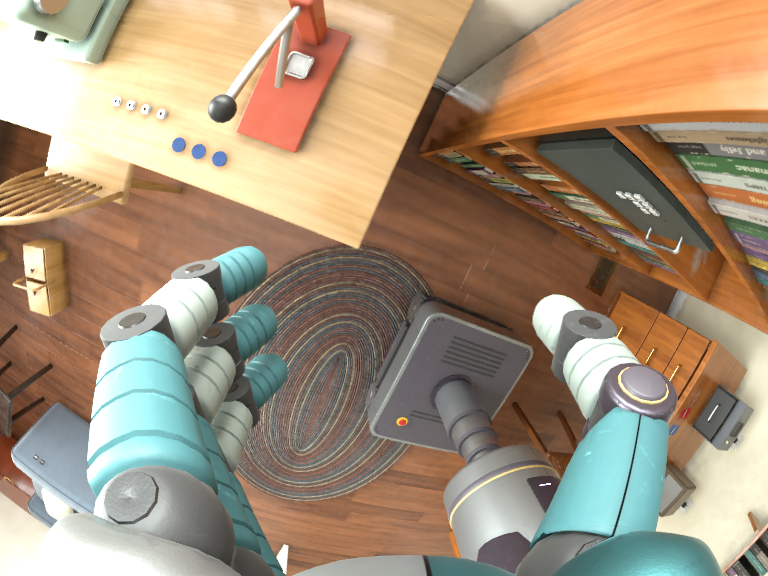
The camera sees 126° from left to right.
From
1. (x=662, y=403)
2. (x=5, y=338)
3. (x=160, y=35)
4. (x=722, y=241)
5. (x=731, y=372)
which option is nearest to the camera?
(x=662, y=403)

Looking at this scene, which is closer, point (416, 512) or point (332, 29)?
point (332, 29)

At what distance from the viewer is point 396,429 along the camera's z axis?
142.8 centimetres

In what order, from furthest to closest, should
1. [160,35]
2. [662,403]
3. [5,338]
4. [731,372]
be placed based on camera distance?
[5,338], [731,372], [160,35], [662,403]

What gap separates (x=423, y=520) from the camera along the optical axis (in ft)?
6.918

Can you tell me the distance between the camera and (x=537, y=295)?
5.296ft

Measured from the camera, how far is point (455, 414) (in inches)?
46.67

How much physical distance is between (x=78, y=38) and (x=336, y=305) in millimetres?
1344

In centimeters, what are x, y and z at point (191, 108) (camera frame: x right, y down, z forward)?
(-38.5, -35.9, 55.9)

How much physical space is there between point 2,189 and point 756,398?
126.00 inches

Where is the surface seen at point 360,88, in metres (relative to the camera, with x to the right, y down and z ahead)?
(-0.045, -0.381, 0.589)

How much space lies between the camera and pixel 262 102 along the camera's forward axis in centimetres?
56.1

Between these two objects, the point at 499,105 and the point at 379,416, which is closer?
the point at 499,105

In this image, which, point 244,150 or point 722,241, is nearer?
point 722,241

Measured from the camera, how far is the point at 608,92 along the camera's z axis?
30.8cm

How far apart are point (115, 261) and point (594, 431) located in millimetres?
1850

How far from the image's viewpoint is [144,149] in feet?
1.866

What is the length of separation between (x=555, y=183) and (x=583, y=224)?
0.245 meters

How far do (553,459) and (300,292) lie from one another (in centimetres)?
141.1

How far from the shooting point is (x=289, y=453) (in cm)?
176.4

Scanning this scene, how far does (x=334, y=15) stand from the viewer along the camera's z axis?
0.532 m

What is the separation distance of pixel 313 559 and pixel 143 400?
10.148 feet

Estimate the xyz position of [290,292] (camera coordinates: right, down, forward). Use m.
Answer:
(-0.405, 0.020, 1.473)
